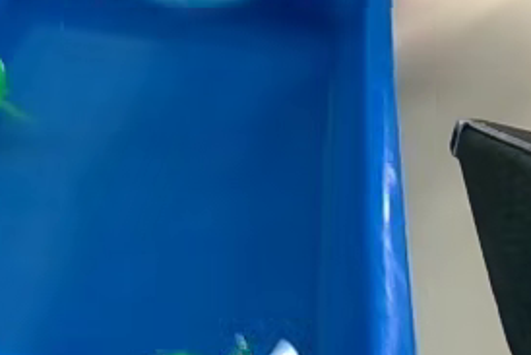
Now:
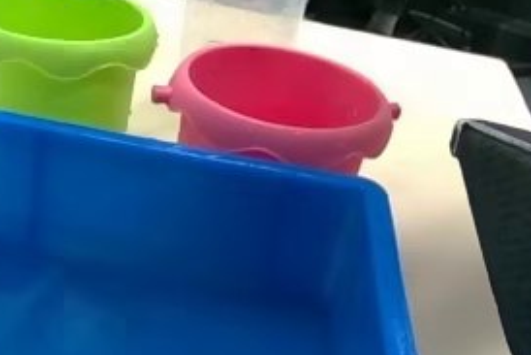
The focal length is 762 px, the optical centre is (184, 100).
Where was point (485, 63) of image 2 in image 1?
out of view
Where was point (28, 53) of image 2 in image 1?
out of view
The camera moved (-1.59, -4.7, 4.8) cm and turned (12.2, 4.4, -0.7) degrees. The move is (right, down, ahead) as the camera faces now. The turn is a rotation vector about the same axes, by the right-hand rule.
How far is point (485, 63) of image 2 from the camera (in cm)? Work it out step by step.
In image 1: out of view, so can't triangulate
Depth: about 63.2 cm
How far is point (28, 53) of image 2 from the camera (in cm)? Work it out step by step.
In image 1: out of view, so can't triangulate
Depth: about 38.9 cm
